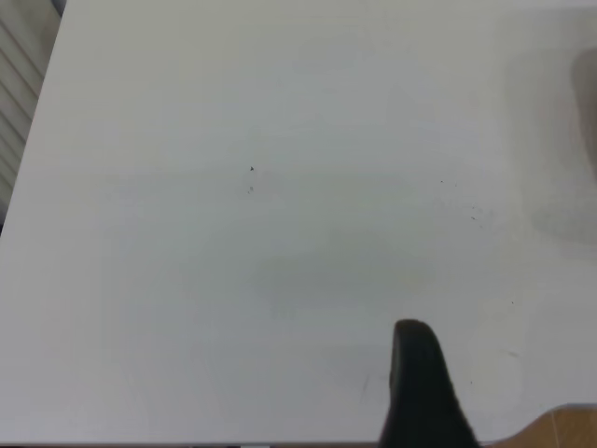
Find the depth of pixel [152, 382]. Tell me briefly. Pixel [152, 382] sits 42.5 centimetres from the camera.
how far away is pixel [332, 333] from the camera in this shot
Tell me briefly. The estimated depth of pixel [332, 333] from the camera is 43.4 centimetres.
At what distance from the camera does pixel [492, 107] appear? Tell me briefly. Pixel [492, 107] has a depth from the camera of 52.1 centimetres.
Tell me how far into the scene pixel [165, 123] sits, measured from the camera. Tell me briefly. Seen from the camera, pixel [165, 123] lies at a depth of 53.2 centimetres.
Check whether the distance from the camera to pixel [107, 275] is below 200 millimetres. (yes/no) no
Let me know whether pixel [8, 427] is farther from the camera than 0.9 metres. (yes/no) no
